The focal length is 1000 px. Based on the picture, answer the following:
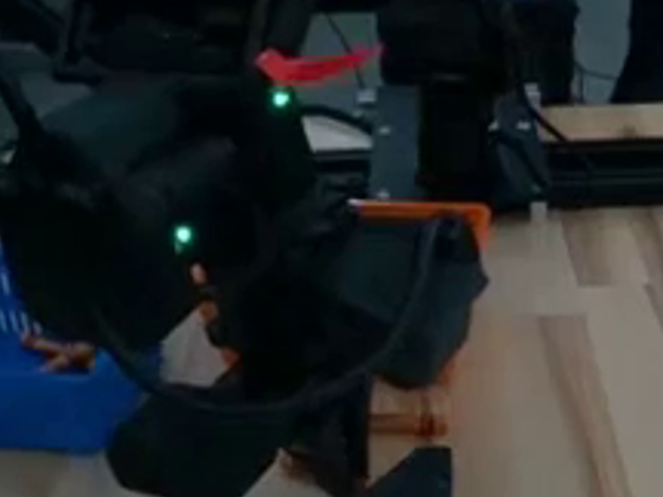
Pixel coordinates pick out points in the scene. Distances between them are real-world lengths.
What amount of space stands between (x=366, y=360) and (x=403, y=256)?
0.05 metres

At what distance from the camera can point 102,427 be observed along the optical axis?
0.51 metres

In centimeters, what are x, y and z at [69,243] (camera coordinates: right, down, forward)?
(-7.7, -0.1, 31.3)

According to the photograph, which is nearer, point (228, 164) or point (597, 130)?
point (228, 164)

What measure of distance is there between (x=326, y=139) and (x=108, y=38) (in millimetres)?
462

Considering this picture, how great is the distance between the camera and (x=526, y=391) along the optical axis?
527 millimetres

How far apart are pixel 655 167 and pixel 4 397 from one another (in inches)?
18.21

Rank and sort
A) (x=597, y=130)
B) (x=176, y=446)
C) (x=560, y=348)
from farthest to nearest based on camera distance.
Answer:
(x=597, y=130)
(x=560, y=348)
(x=176, y=446)

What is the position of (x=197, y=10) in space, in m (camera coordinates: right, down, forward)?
(-0.042, -0.078, 0.345)

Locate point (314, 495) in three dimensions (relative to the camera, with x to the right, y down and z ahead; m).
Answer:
(-0.007, 0.117, 0.472)

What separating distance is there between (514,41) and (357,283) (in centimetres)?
33.4

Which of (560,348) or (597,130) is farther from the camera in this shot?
(597,130)

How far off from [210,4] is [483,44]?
324mm

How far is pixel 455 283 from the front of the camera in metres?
0.40

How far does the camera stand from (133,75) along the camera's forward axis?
35.0 cm

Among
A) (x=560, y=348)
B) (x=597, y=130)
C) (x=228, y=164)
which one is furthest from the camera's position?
(x=597, y=130)

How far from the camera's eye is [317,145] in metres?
0.80

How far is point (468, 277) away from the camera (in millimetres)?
403

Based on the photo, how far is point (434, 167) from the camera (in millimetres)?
694

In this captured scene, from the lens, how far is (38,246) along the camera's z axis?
31.8 cm

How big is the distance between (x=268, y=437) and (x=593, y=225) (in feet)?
1.20

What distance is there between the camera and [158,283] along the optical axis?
31.2cm
